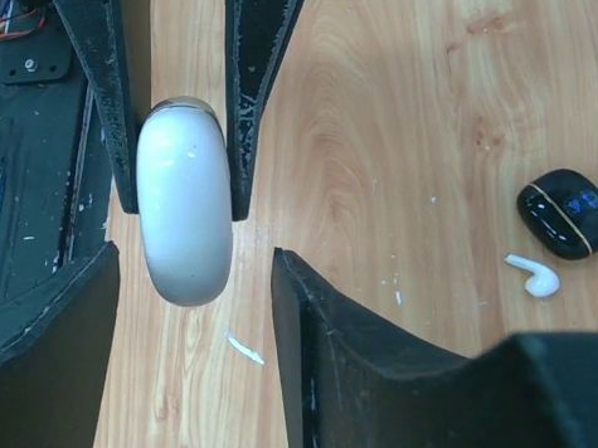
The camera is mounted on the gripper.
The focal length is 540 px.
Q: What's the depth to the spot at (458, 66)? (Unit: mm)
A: Roughly 402 millimetres
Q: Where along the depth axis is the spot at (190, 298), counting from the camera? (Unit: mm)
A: Roughly 134 millimetres
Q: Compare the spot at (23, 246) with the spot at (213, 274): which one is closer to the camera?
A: The spot at (213, 274)
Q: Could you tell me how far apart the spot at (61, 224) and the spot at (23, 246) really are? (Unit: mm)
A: Roughly 35 millimetres
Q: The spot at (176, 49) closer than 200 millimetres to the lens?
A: Nope
